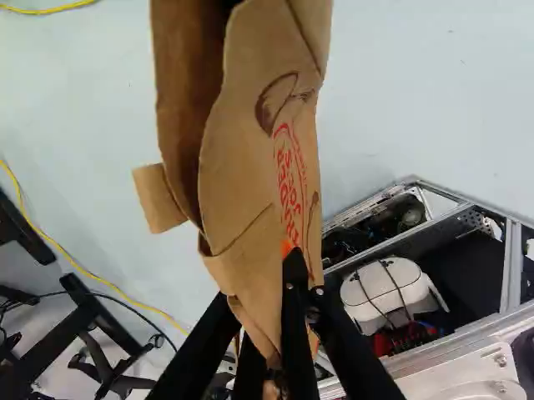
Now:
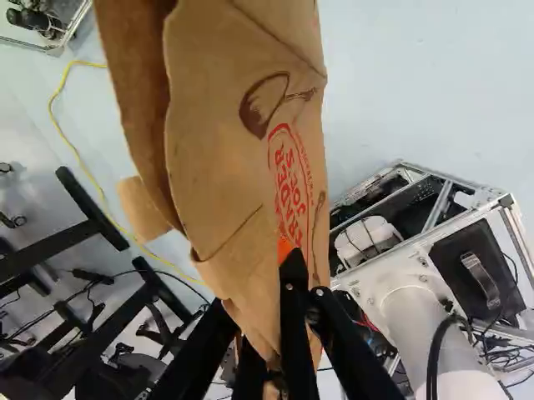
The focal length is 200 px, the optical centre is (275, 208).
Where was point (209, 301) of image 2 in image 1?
[164, 331]
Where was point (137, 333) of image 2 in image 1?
[69, 365]
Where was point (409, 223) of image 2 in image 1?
[448, 274]
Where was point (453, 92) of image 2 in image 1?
[480, 101]
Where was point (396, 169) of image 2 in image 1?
[410, 188]
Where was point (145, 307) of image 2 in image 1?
[77, 337]
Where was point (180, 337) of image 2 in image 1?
[125, 373]
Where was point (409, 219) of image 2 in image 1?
[447, 267]
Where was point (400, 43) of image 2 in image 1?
[427, 30]
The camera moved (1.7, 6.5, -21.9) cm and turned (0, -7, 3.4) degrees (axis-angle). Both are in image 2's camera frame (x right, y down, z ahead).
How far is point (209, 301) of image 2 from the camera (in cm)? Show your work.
Match in image 1: (164, 331)
Lens distortion: small
Without the rotation = (164, 331) rotated by (0, 7, -3.4) degrees = (201, 330)
Parallax in y = 330 - 301 = 29 px
Pixels from centre = 330 - 208 = 122 px
Depth = (focal length * move down - pixels from centre * move ahead) / parallax = (200 * 6.5 - 122 * (-21.9)) / 29 = (1300 - (-2671.8)) / 29 = 3971.8 / 29 = 137.0 cm
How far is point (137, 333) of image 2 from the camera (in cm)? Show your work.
Match in image 1: (69, 365)
Lens distortion: too large to triangulate
Estimated depth: about 146.3 cm
